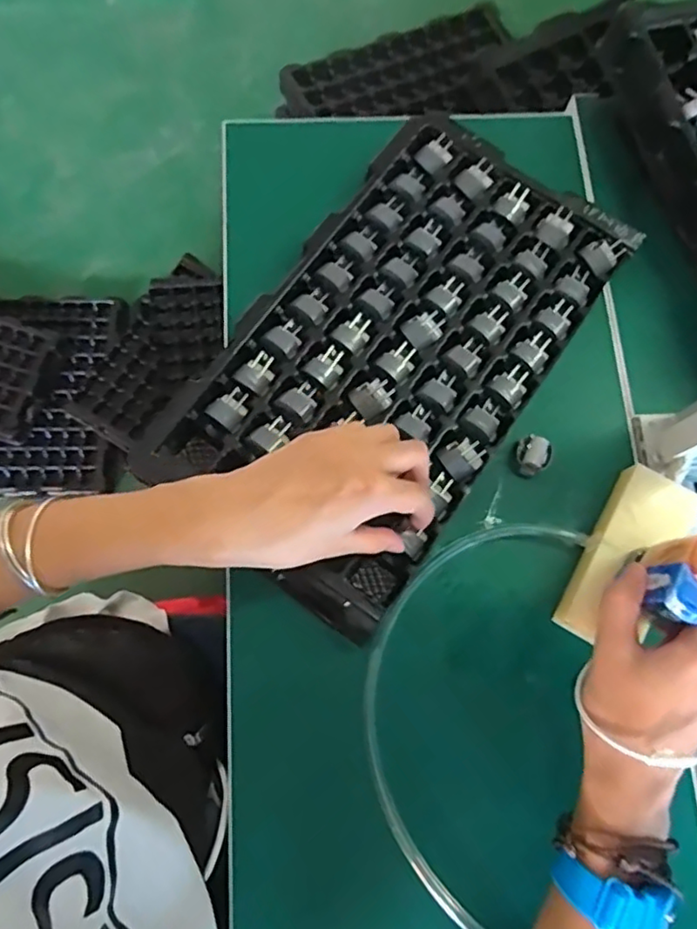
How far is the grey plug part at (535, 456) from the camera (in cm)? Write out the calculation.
Opposite edges: (532, 434), (532, 477)
True size ≈ 3.0 cm
Apparent size = 477 - 434 = 43 px
Focal length ≈ 610 px
Distance = focal length × true size / apparent size = 610 × 3.0 / 43 = 42.6 cm
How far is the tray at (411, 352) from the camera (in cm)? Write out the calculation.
Opposite edges: (569, 196), (292, 598)
True size ≈ 35.1 cm
Apparent size = √((569 - 292)² + (598 - 196)²) = 488 px
Distance = focal length × true size / apparent size = 610 × 35.1 / 488 = 43.9 cm
